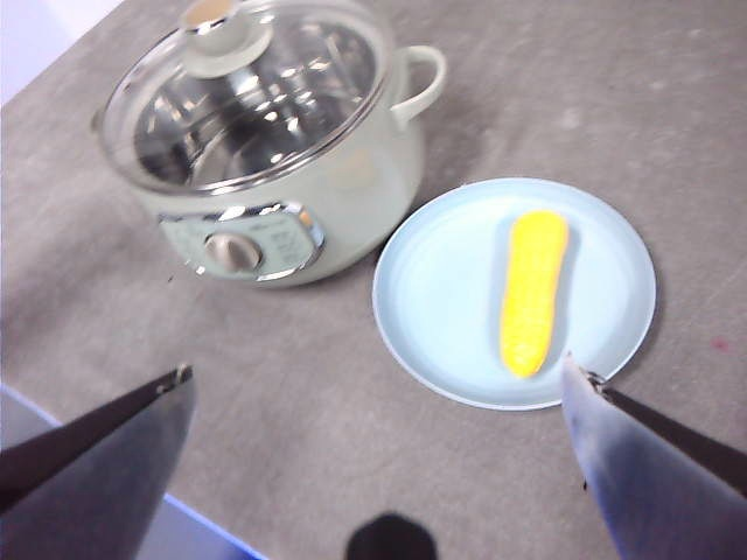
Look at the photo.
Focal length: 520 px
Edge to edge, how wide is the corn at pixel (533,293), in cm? 3.5 centimetres
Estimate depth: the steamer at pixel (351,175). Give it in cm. 37.4 centimetres
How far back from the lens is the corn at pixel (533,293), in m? 0.365 metres
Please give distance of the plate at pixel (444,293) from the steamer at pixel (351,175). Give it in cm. 11.9 centimetres
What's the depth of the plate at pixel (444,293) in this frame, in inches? 16.4 inches
